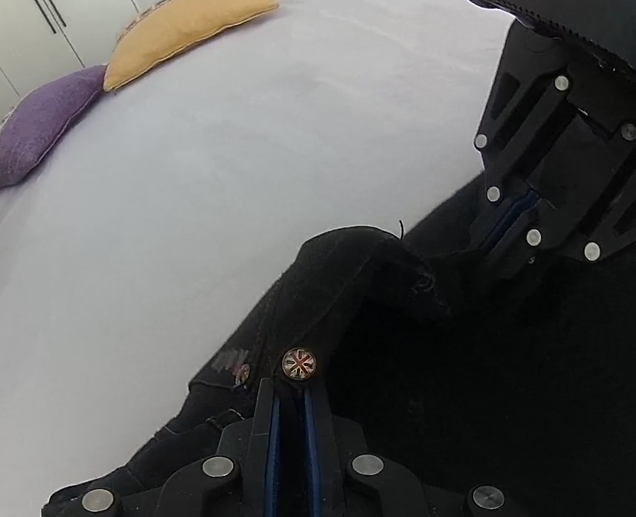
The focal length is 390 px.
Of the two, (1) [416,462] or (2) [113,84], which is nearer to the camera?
(1) [416,462]

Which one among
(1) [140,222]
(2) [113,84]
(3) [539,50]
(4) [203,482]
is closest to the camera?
(4) [203,482]

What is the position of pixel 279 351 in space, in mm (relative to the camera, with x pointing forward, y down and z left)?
(126, 31, 13)

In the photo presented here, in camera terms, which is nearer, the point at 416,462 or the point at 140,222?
the point at 416,462

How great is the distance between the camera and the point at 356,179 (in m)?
0.34

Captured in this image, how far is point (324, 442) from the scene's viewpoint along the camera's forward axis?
0.295 feet

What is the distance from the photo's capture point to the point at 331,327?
0.13 m

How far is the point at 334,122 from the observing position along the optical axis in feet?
1.34

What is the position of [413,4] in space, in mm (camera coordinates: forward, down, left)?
(642, -512, -198)

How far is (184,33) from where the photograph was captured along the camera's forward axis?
69.5 cm

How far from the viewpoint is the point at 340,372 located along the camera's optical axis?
0.733ft

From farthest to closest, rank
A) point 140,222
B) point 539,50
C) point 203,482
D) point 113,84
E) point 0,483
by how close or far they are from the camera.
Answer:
point 113,84 → point 140,222 → point 0,483 → point 539,50 → point 203,482

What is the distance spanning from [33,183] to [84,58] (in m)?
1.28

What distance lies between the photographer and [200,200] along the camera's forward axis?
38.1cm

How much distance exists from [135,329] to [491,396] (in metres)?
0.27

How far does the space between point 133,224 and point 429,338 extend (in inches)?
12.84

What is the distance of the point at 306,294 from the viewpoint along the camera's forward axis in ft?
0.46

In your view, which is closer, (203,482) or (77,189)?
(203,482)

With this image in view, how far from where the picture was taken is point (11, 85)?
1.24 metres

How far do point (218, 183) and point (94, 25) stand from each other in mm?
1650

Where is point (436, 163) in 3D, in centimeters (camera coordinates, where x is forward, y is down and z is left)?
(32.8, -8.5, -10.6)

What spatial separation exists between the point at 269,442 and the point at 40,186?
686 millimetres

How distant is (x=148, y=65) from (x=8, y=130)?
1.089ft
